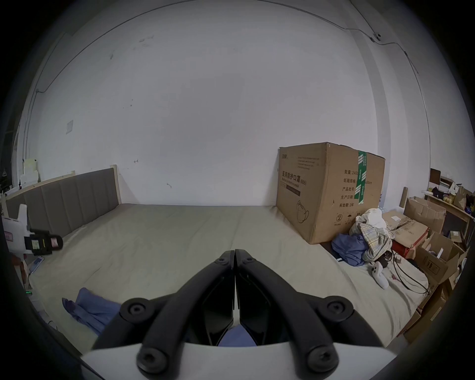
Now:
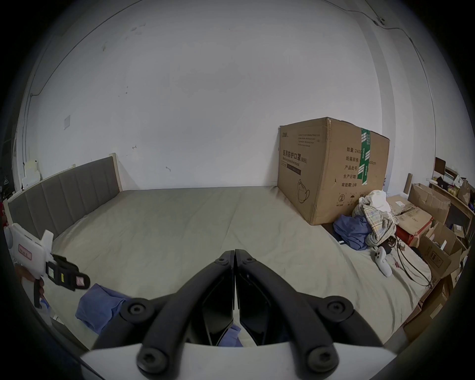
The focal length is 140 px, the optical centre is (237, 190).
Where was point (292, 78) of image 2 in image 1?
[292, 100]
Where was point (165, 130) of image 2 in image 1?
[168, 146]
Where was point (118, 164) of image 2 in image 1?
[119, 177]
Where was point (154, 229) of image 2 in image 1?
[156, 245]
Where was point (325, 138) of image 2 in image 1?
[324, 162]
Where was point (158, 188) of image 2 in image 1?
[158, 203]
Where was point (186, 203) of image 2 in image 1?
[187, 221]
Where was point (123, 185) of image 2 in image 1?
[122, 198]
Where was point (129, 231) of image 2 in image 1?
[130, 246]
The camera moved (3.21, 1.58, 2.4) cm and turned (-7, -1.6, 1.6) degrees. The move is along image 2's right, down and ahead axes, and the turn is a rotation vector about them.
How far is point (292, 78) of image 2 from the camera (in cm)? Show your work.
Match in image 1: (292, 100)
Lens distortion: too large to triangulate
Depth ≈ 86.1 cm
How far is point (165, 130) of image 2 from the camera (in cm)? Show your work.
Match in image 1: (168, 146)
Lens distortion: too large to triangulate
Depth ≈ 98.4 cm
